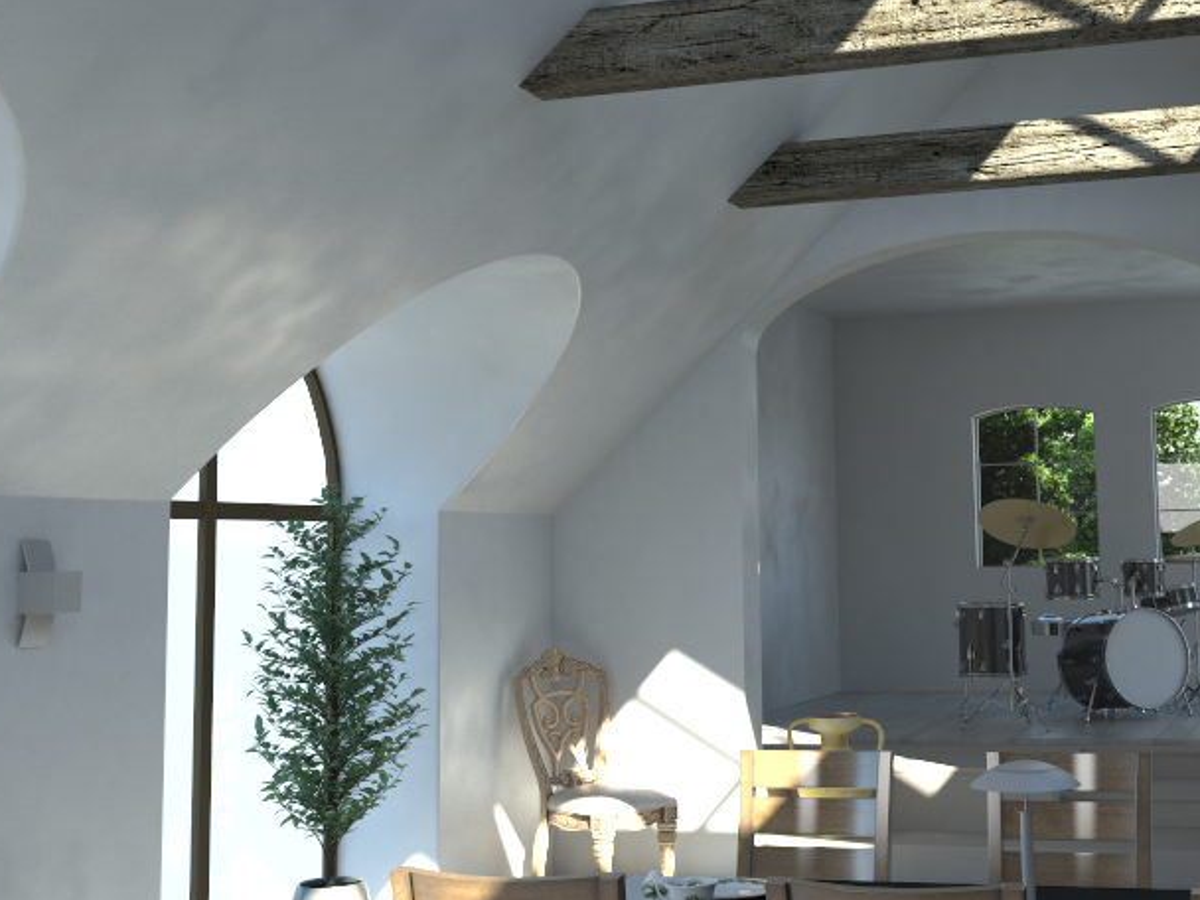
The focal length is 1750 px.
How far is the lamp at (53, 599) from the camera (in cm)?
537.1
